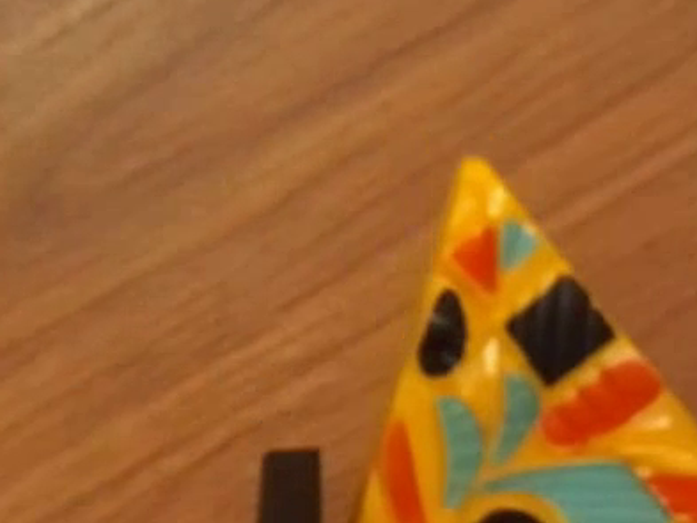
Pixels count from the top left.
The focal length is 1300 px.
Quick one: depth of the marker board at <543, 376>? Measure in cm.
no marker board visible

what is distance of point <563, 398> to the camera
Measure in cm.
16.2 cm

